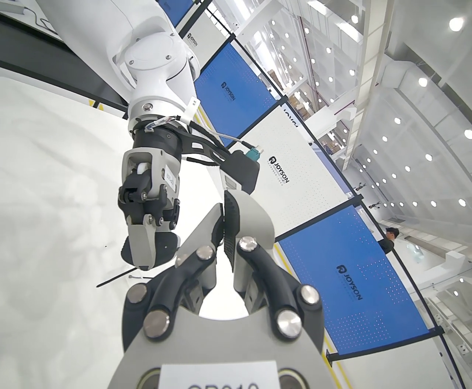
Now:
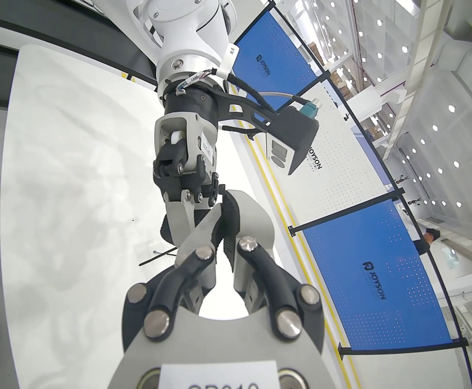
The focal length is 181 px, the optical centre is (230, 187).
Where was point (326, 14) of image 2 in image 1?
[281, 44]
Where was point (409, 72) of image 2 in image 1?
[357, 92]
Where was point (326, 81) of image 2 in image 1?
[284, 104]
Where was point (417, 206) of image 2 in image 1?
[378, 209]
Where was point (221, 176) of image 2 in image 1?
[193, 196]
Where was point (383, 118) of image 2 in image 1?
[338, 133]
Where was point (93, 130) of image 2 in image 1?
[61, 160]
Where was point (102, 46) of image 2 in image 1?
[67, 75]
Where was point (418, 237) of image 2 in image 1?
[381, 237]
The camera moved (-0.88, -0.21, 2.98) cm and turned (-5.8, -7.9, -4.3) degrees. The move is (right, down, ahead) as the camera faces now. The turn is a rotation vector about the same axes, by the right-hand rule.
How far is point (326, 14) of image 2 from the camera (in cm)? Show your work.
Same point in image 1: (281, 44)
Lens distortion: too large to triangulate
Depth by eye ≈ 382.1 cm
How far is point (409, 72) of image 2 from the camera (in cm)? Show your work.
Same point in image 1: (357, 92)
Lens distortion: too large to triangulate
Depth by eye ≈ 293.2 cm
